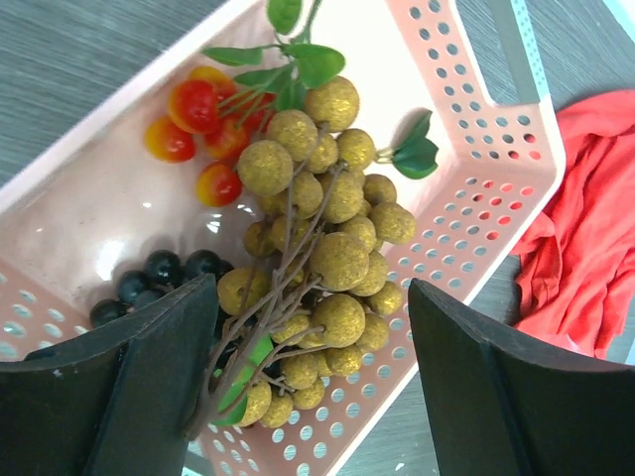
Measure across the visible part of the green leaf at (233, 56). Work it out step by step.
Real span ≈ 2.5 cm
Opposite edges: (208, 57), (262, 56)
Span in pixels = √((262 − 208)² + (57 − 56)²) = 54 px
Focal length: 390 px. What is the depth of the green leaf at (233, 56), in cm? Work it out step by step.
Depth = focal length × real span / span in pixels = 390 × 2.5 / 54 = 18.1 cm
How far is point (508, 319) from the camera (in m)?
0.433
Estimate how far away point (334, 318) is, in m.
0.192
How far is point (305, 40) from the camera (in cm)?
19.8
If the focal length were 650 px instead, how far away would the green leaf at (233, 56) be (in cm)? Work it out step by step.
Depth = focal length × real span / span in pixels = 650 × 2.5 / 54 = 30.1 cm
